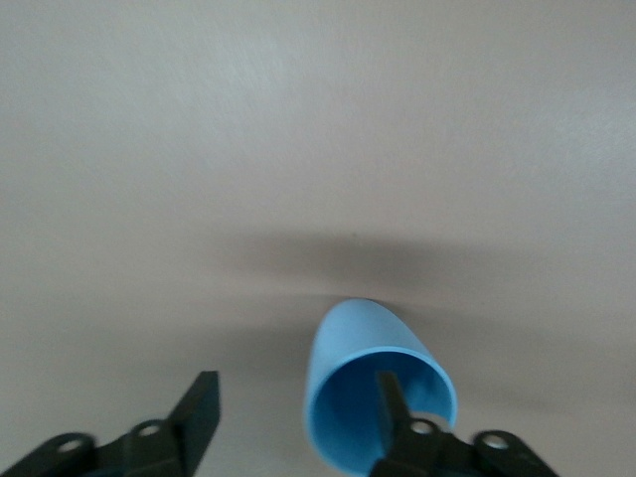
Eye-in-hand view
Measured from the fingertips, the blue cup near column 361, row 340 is 1.6 in away.
